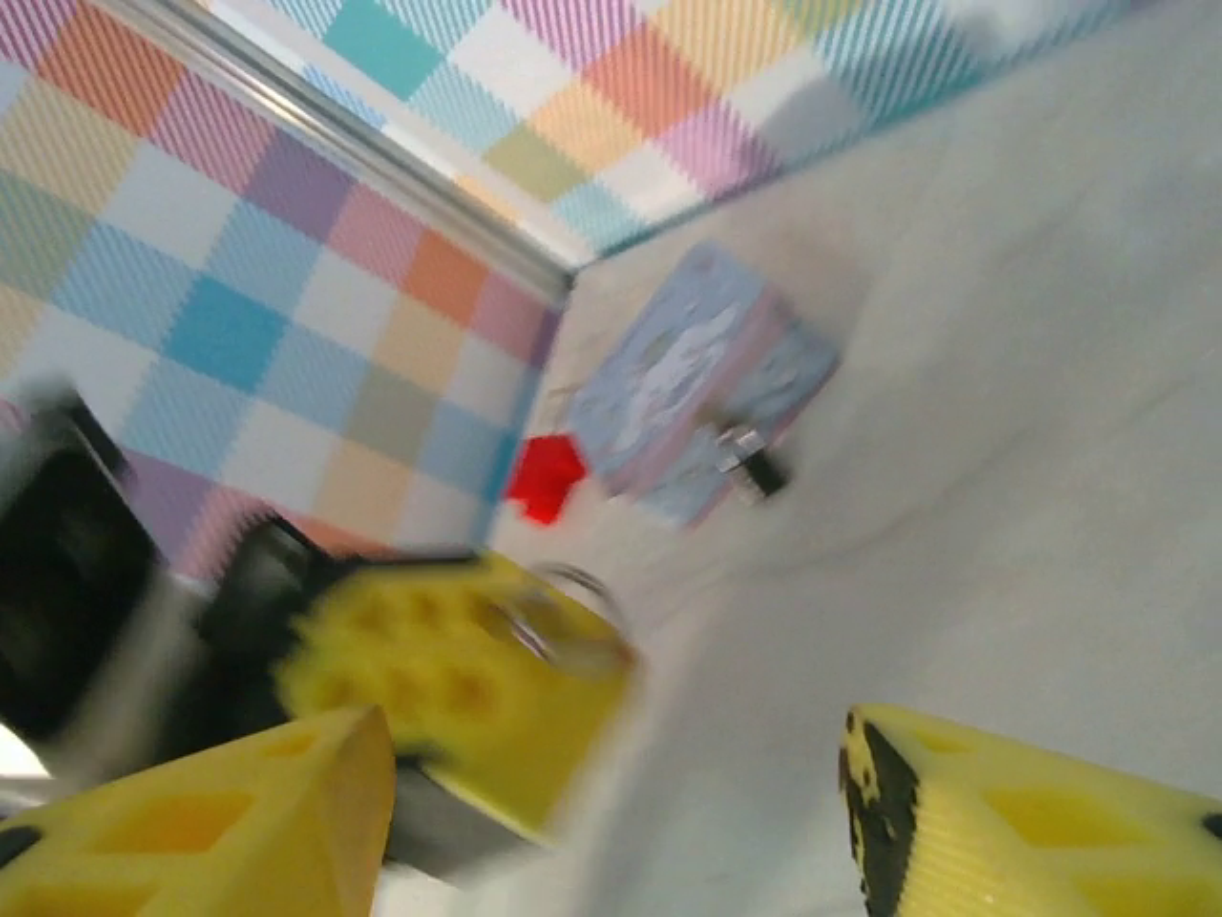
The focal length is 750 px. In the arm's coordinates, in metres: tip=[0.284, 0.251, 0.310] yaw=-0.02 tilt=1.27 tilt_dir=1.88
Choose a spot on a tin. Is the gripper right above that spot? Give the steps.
Tin: pixel (688, 373)
Where the gripper would land: right of the image
Gap right in the image ≈ -0.157 m
Gap up in the image ≈ 0.327 m
Image right, in the arm's axes = (cos(yaw), sin(yaw)) = (cos(-0.02), sin(-0.02)) = (1.000, -0.020)
Image up, in the arm's axes = (-sin(yaw), cos(yaw)) = (0.020, 1.000)
Move = gap right × image right + gap up × image up = -0.157 × (1.000, -0.020) + 0.327 × (0.020, 1.000) = (-0.150, 0.330) m
New position = tip + move = (0.284, 0.251) + (-0.150, 0.330) = (0.134, 0.581) m
Distance to move = √((-0.150)² + 0.330²) = 0.362 m
Lined up (within 0.02 m)? 0.362 ≥ 0.02, so no
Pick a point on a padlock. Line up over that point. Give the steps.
Padlock: pixel (749, 461)
Where the gripper would land: right of the image
Gap right in the image ≈ -0.153 m
Gap up in the image ≈ 0.275 m
Image right, in the arm's axes = (cos(yaw), sin(yaw)) = (cos(-0.02), sin(-0.02)) = (1.000, -0.020)
Image up, in the arm's axes = (-sin(yaw), cos(yaw)) = (0.020, 1.000)
Move = gap right × image right + gap up × image up = -0.153 × (1.000, -0.020) + 0.275 × (0.020, 1.000) = (-0.147, 0.278) m
New position = tip + move = (0.284, 0.251) + (-0.147, 0.278) = (0.137, 0.529) m
Distance to move = √((-0.147)² + 0.278²) = 0.314 m
Lined up before the move (within 0.02 m)? 0.314 ≥ 0.02, so no
